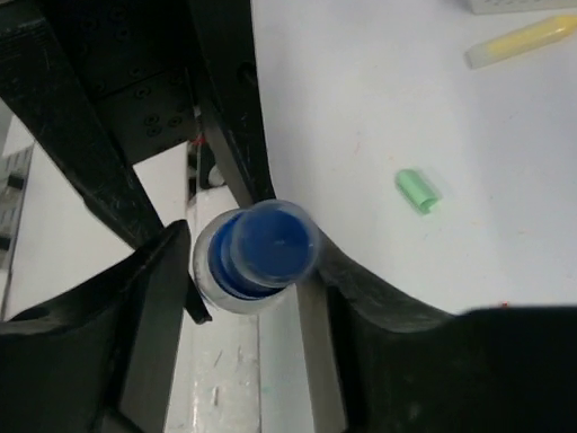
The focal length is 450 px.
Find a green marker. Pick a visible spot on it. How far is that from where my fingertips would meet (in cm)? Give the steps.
Where the fingertips would meet: at (241, 226), depth ≈ 14.9 cm
Green marker: at (414, 187), depth ≈ 41.0 cm
Ahead = object depth - fingertip depth = 41.0 - 14.9 = 26.1 cm
Right of the fingertips ≈ 15.0 cm
Down from the fingertips ≈ -0.2 cm
Total distance = √(ahead² + right² + down²) = √(26.1² + 15.0² + (-0.2)²) = 30.1 cm
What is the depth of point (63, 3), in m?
0.13
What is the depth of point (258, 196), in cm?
16.4
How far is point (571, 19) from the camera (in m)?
0.40
